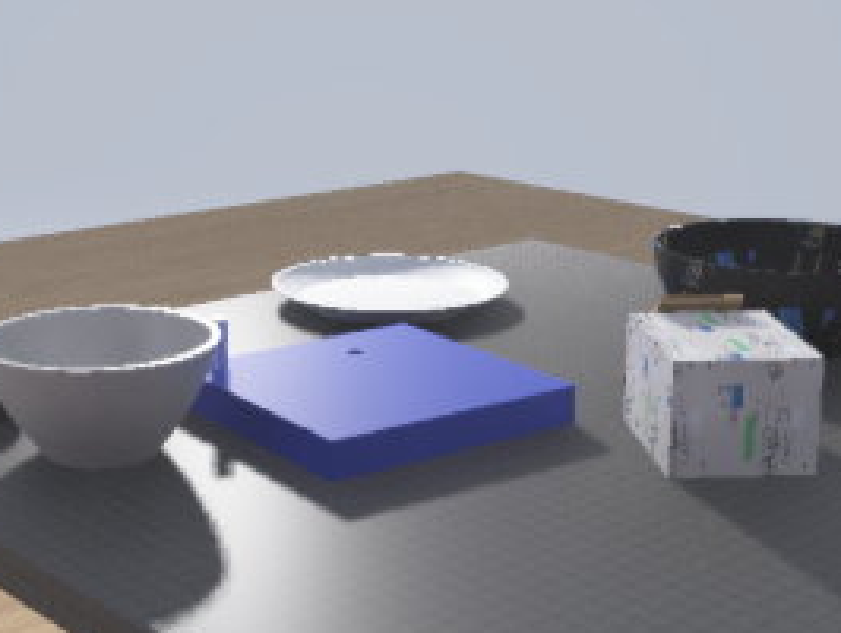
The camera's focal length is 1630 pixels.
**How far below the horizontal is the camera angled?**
15 degrees.

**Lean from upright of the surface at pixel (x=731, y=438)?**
0 degrees.

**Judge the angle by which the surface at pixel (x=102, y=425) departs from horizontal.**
60 degrees.

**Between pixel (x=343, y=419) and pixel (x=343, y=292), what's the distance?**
385 mm.

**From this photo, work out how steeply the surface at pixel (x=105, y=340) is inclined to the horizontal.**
67 degrees.

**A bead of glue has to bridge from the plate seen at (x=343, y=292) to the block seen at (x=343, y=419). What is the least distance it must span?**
63 mm.

